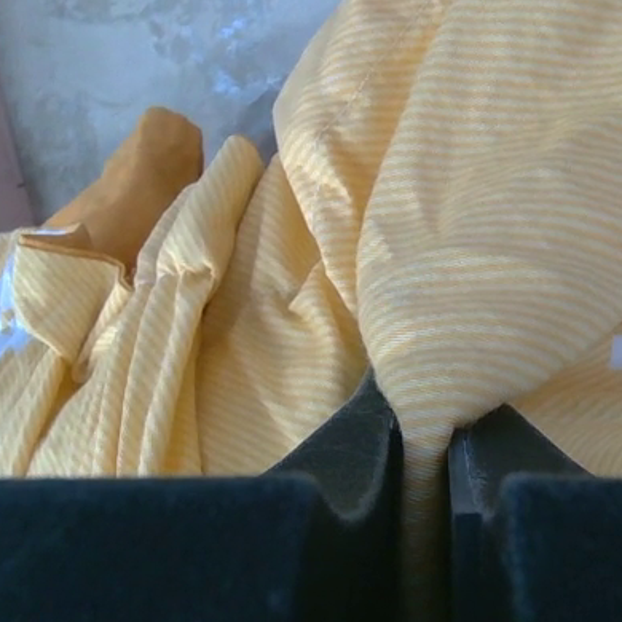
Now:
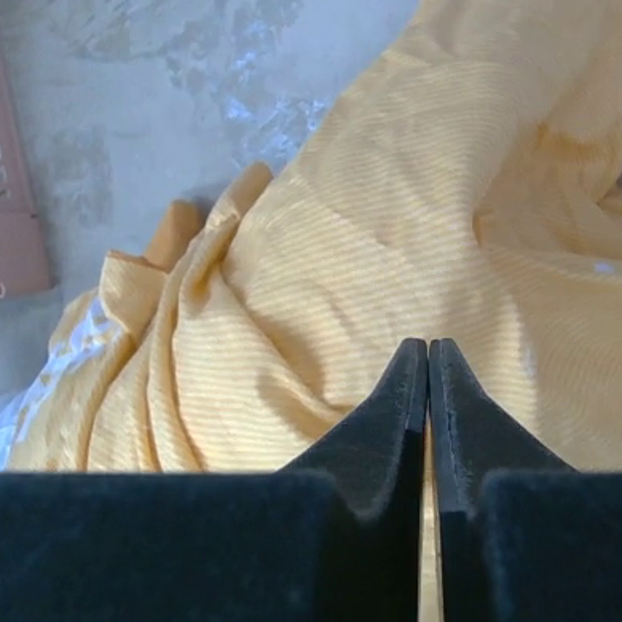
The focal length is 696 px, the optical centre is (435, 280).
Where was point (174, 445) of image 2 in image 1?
hidden
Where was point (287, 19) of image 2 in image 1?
out of view
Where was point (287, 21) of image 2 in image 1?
out of view
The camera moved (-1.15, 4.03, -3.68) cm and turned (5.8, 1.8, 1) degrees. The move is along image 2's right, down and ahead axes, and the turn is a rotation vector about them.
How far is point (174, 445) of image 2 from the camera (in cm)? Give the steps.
In image 1: hidden, so can't triangulate
Depth: about 25.0 cm
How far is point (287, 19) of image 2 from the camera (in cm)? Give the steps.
In image 1: out of view, so can't triangulate
Depth: about 45.1 cm
